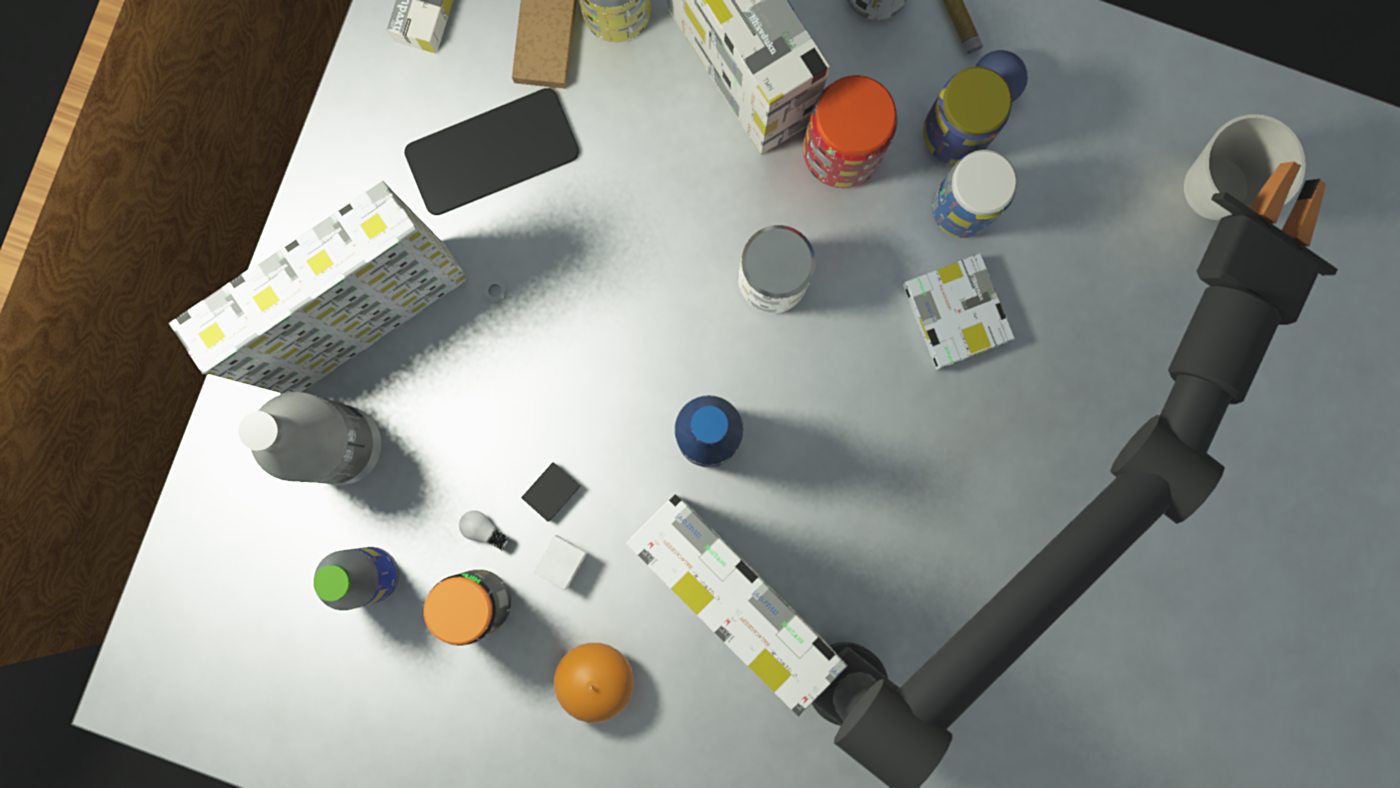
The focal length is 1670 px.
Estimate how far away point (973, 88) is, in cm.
147.5
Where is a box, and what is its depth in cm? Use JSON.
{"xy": [737, 604], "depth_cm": 129.5}
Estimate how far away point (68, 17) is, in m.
2.45
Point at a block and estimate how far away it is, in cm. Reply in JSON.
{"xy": [550, 491], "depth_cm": 156.4}
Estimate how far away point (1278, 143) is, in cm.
151.7
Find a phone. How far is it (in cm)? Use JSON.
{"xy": [491, 152], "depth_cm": 159.6}
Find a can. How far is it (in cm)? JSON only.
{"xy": [776, 268], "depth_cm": 147.4}
